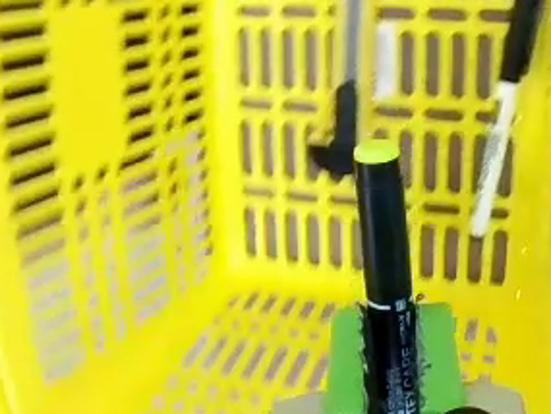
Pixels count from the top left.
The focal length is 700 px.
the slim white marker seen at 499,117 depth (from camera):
341 millimeters
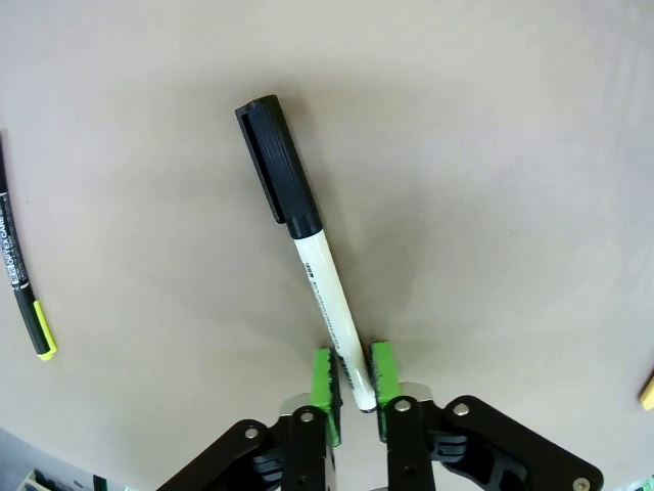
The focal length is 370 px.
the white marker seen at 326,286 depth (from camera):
135 millimeters
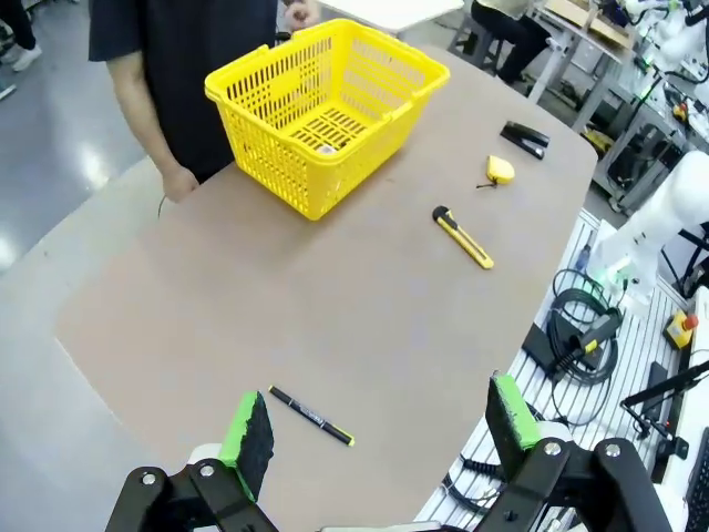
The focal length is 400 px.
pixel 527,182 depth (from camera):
809 millimeters
